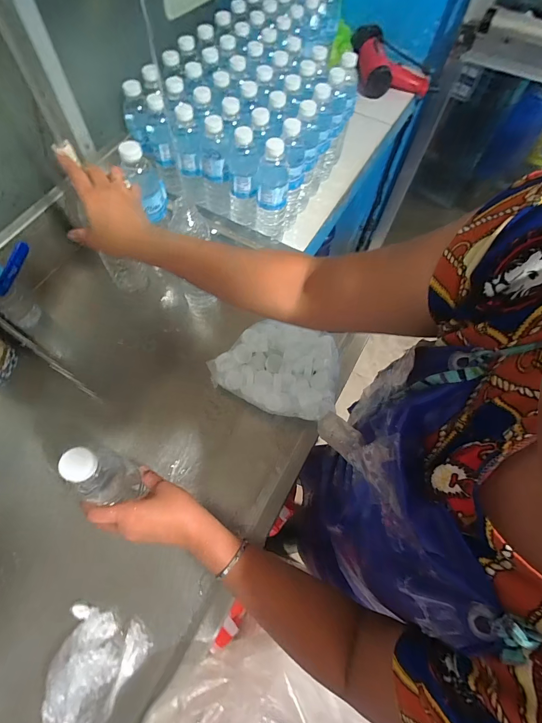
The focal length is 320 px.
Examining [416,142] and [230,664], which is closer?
[230,664]

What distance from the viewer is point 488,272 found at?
0.237 metres

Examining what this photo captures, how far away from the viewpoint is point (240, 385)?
1.699 feet

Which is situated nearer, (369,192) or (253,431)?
(253,431)

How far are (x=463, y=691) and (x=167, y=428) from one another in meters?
0.451

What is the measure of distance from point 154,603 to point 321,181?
1.015 metres

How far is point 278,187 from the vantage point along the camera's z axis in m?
0.627

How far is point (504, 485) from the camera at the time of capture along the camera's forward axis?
19.5 centimetres

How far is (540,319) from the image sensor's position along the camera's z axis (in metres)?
0.206

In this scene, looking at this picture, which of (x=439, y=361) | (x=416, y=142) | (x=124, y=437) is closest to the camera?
(x=439, y=361)

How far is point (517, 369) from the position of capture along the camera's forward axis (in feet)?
0.701

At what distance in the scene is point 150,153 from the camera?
70.0cm

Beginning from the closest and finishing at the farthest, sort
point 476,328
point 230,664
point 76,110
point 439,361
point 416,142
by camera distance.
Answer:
point 476,328 < point 439,361 < point 230,664 < point 76,110 < point 416,142

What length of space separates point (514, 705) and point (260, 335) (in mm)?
477

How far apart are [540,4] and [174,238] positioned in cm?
183.3

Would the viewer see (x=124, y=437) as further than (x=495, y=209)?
Yes

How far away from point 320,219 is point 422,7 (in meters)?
0.725

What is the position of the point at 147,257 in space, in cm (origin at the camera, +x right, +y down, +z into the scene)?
(-15.8, -12.7, 41.3)

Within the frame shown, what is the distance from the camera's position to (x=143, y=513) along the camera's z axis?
1.120ft

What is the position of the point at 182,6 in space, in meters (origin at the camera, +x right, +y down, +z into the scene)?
(-0.185, -0.715, 0.717)

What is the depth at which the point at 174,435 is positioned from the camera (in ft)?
1.683

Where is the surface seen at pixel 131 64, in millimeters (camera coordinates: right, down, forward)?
(-264, -545, 642)

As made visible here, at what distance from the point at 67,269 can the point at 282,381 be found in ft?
1.641
